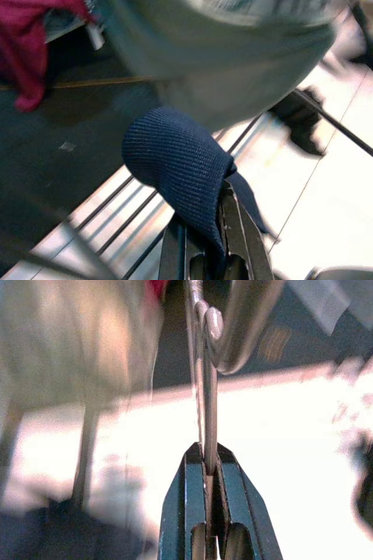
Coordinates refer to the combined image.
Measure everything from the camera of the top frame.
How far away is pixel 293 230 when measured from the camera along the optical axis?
831 mm

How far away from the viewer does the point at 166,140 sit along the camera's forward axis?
0.263 feet

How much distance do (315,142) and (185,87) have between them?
36.18 inches

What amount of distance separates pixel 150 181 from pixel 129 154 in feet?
0.043

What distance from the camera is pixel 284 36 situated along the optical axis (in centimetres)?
20.1

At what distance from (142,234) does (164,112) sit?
0.830 meters

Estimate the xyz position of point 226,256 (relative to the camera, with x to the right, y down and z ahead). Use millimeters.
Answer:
(10, 32, 65)

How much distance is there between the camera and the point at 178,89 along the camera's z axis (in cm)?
29.8

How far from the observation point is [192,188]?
70mm

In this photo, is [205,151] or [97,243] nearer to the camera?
[205,151]

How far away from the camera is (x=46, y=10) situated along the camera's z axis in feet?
3.342

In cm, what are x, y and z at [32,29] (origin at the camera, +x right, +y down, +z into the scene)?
(-67.8, -47.9, 101.6)

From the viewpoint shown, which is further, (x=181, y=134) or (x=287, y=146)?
(x=287, y=146)

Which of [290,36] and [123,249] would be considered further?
[123,249]

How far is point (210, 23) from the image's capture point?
0.206 metres

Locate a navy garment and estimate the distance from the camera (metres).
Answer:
(181, 175), 0.073 metres

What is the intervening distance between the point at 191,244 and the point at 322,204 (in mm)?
984

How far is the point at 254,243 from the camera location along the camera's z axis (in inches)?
2.70
